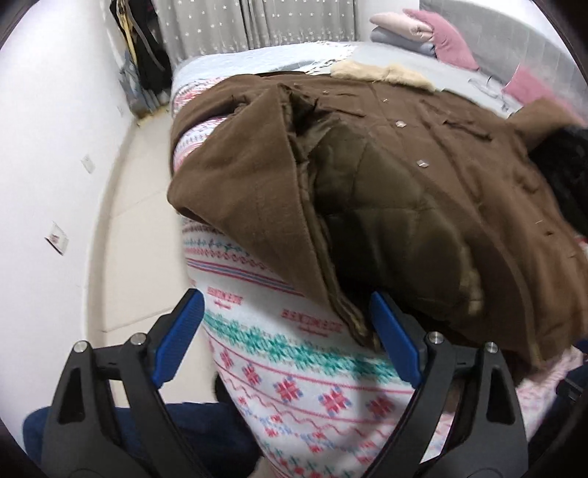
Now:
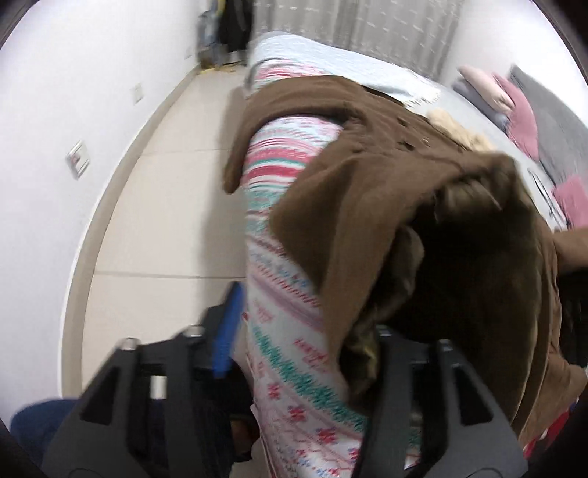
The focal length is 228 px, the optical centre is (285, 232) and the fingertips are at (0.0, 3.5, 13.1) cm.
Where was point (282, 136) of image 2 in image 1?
[188, 145]
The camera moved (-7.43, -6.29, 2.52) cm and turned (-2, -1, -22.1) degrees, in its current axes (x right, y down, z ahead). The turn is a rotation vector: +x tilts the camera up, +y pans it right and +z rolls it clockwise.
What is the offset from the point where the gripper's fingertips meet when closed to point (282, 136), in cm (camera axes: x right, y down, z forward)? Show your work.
In image 1: (188, 145)
Lens distortion: too large to triangulate
Depth ≈ 26.6 cm
Right of the camera ≈ -0.4 cm
Down from the camera ≈ -12.0 cm
Offset = (right, down, depth) - fingertips = (-0.4, -12.0, 26.6) - (0.0, 3.5, 13.1) = (-0.4, -15.5, 13.5) cm
If I closed now, would that point be between the fingertips? no
